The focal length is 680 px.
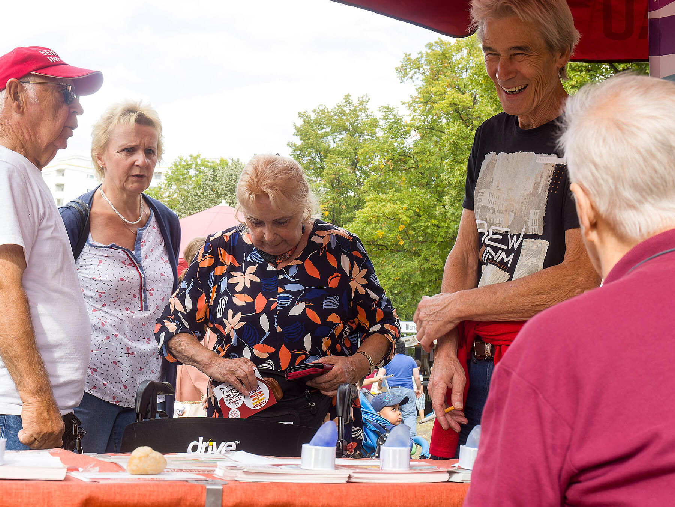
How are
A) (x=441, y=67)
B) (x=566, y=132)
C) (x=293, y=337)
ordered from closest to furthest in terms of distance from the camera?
1. (x=566, y=132)
2. (x=293, y=337)
3. (x=441, y=67)

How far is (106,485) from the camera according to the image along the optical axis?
4.73ft

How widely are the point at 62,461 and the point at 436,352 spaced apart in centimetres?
127

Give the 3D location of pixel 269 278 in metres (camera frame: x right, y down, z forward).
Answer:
(-0.30, 0.11, 2.96)

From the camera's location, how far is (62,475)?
1464 mm

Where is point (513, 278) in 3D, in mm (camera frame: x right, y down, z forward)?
(586, 84, 2272)

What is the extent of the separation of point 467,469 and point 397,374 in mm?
8532

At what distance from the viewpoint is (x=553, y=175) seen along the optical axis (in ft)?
7.35

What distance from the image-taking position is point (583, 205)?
1136 millimetres

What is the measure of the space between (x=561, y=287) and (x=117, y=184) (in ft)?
7.61

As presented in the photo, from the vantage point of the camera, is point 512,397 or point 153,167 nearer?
point 512,397

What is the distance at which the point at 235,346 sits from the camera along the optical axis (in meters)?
2.89

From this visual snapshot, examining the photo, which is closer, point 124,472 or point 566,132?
point 566,132

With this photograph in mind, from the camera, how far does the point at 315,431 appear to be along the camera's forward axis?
8.19 ft

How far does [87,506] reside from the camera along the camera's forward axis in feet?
4.65

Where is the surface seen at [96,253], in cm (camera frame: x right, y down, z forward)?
(-116, 0, 326)

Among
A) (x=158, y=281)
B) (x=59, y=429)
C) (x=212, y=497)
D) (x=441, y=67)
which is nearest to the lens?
(x=212, y=497)

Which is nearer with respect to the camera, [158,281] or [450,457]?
[450,457]

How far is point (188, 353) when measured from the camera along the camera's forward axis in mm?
2919

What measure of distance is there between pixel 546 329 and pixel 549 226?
4.21 ft

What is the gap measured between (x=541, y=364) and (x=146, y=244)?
2801 millimetres

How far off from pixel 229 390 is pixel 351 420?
53 cm

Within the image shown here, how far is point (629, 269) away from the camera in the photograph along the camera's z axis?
106 cm
